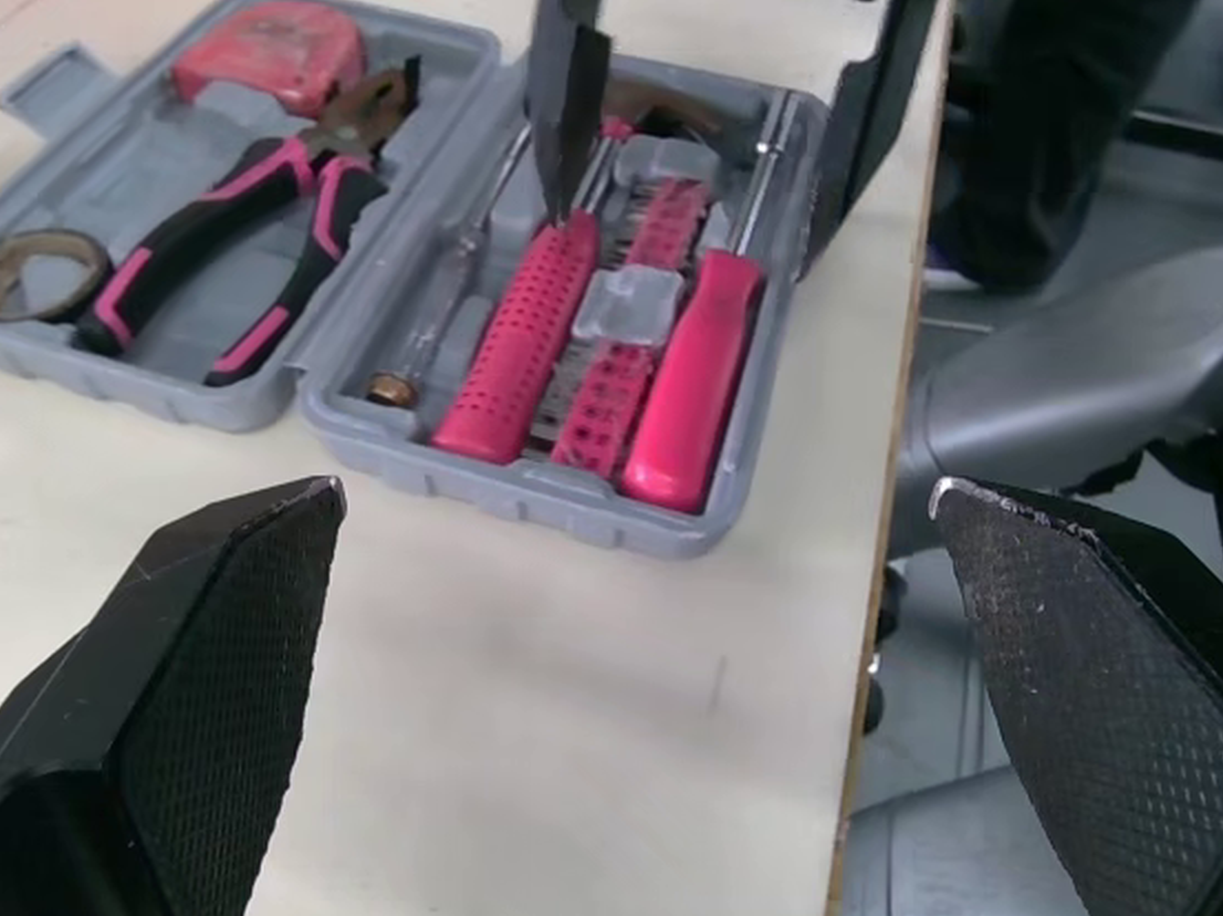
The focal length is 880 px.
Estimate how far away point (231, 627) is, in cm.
7.1
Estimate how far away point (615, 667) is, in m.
0.202
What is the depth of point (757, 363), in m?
0.239
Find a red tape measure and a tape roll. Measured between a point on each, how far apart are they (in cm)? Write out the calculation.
Red tape measure: at (270, 54), depth ≈ 31.9 cm
Tape roll: at (32, 273), depth ≈ 26.0 cm
Offset in the image plane ≈ 10.5 cm
Depth offset = 31.9 − 26.0 = 5.9 cm
Distance = √(offset in the image plane² + depth offset²) = √(10.5² + 5.9²) = 12.0 cm
